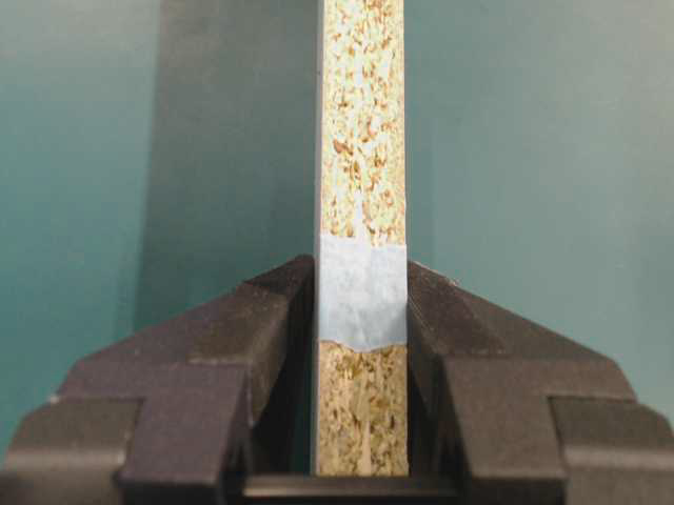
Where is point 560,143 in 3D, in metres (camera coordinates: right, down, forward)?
(0.056, -0.025, 0.160)

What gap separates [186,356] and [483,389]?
3.4 centimetres

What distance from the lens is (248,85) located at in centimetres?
15.5

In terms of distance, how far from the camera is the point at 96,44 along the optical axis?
0.509ft

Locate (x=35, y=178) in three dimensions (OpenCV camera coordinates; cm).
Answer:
(-6.5, -1.6, 15.0)

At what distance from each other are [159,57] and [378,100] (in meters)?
0.069

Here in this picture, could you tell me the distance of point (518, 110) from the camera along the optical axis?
161 millimetres

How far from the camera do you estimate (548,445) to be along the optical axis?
0.065 meters

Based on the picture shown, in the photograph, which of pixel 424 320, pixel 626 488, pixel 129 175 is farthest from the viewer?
pixel 129 175

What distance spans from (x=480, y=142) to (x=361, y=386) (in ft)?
0.273

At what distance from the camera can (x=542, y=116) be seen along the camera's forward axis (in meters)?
0.161

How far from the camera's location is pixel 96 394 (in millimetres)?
71

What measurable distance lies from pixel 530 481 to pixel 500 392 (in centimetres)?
1.0

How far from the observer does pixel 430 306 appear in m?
0.097

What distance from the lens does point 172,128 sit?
0.500 ft

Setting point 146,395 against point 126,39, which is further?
point 126,39

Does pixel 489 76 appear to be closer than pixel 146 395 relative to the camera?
No

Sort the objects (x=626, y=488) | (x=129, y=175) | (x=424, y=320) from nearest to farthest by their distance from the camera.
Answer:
(x=626, y=488)
(x=424, y=320)
(x=129, y=175)

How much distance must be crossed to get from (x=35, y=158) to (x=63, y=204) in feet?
0.042

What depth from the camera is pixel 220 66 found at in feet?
0.512

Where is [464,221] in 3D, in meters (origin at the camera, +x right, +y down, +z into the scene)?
(0.032, -0.006, 0.154)

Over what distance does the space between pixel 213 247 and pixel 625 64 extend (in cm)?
11.0
